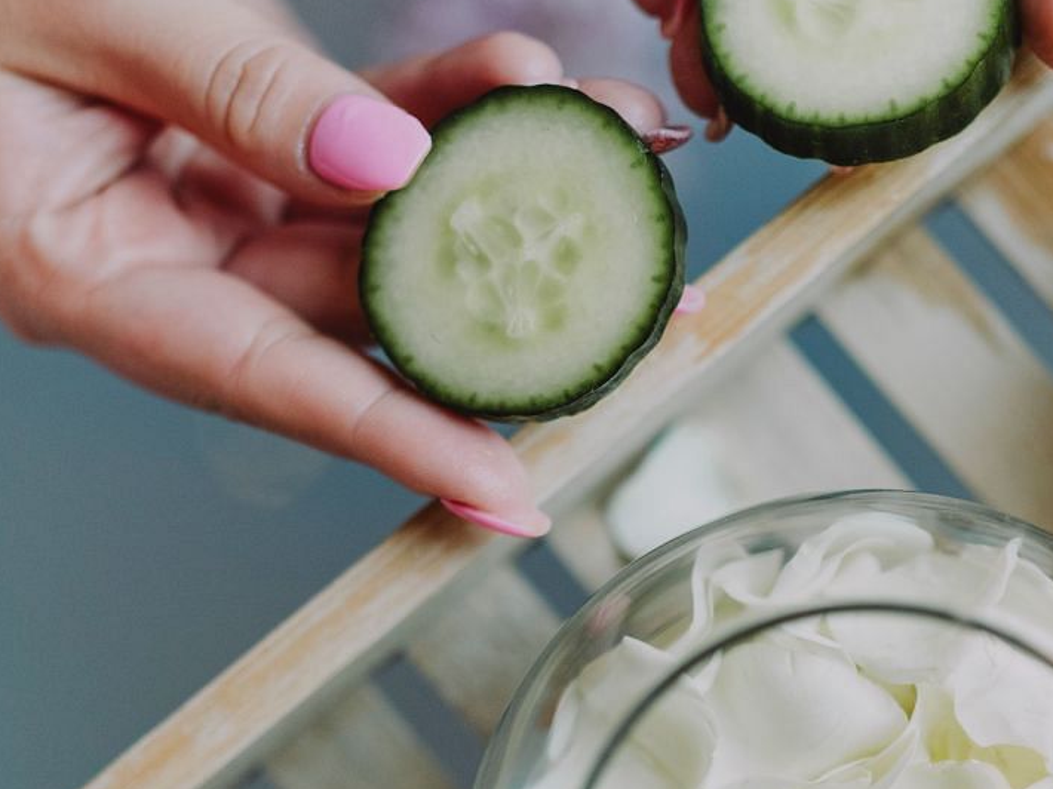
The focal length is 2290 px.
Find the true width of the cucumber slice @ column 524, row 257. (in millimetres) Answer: Approximately 47 mm
